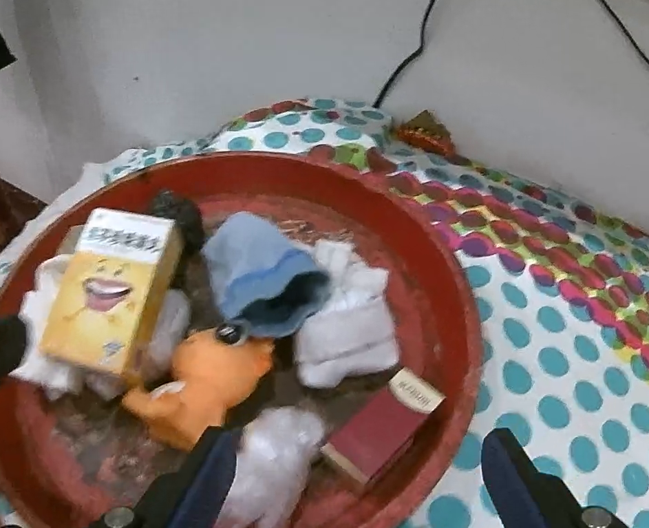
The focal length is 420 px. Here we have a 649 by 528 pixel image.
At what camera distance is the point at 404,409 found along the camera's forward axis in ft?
0.655

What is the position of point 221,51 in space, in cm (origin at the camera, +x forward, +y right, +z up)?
(52.7, -14.6, 29.8)

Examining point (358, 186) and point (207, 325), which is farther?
point (358, 186)

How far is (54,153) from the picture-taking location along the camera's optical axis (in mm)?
969

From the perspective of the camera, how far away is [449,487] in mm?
197

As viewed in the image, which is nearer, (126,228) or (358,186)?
(126,228)

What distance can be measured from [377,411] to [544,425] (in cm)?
11.5

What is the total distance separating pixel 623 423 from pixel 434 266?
0.575 ft

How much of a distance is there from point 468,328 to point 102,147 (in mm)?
884

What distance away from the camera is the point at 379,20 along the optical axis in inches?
15.79

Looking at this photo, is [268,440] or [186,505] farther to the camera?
[268,440]

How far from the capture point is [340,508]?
18.9cm

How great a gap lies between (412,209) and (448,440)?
0.568 feet

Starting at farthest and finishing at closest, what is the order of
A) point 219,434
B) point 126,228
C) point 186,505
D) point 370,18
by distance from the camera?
point 370,18, point 126,228, point 219,434, point 186,505

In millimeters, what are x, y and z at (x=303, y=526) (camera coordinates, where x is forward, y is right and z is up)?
(181, -13, -129)

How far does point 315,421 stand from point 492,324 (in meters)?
0.151

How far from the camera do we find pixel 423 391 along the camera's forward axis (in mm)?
207

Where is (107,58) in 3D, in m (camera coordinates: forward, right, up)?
(0.644, -0.404, 0.389)

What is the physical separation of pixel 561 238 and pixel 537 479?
0.336 metres

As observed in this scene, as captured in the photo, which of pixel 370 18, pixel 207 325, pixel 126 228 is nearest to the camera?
pixel 126 228

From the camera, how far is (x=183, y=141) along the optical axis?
2.227 feet

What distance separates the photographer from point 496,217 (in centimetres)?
36.6

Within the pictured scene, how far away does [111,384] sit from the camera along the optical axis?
19.7 centimetres
